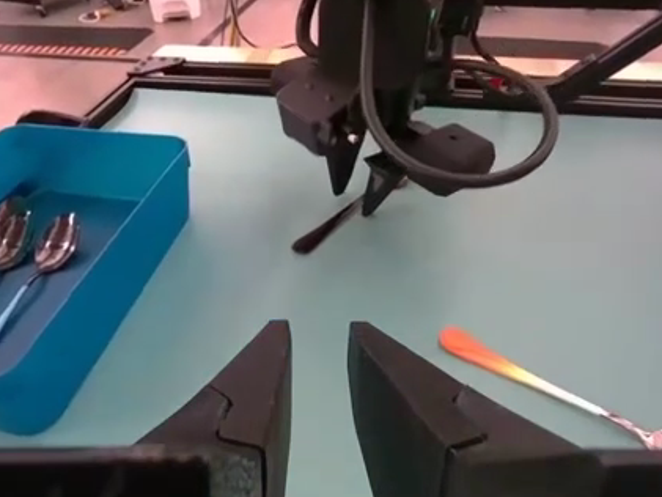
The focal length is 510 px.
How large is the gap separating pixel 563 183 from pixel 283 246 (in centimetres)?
26.1

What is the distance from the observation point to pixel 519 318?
1.179 feet

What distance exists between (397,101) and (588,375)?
0.688 feet

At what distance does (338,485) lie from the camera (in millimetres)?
267

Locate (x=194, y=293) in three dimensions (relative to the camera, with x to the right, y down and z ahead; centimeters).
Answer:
(-10.2, 3.3, 37.0)

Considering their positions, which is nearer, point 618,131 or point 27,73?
point 618,131

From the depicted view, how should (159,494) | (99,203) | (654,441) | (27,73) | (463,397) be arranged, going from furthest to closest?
(27,73)
(99,203)
(654,441)
(463,397)
(159,494)

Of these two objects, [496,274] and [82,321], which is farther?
[496,274]

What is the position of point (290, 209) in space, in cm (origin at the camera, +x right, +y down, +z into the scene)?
(-3.7, -3.4, 44.8)

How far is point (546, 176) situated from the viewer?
48.7cm

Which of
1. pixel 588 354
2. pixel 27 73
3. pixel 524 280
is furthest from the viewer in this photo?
pixel 27 73

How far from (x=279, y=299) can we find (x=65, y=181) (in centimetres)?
25.6

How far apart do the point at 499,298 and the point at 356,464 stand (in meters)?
0.164

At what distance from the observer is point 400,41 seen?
0.902ft

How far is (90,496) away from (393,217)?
1.364 feet

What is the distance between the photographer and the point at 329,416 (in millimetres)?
297

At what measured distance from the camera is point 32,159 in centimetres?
45.3

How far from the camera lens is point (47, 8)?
380.5 centimetres

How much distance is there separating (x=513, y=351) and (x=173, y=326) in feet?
0.738

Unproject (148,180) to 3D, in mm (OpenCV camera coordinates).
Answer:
(-164, -62, 443)

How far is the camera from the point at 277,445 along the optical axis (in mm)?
66

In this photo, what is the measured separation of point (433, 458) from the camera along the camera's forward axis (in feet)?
0.210
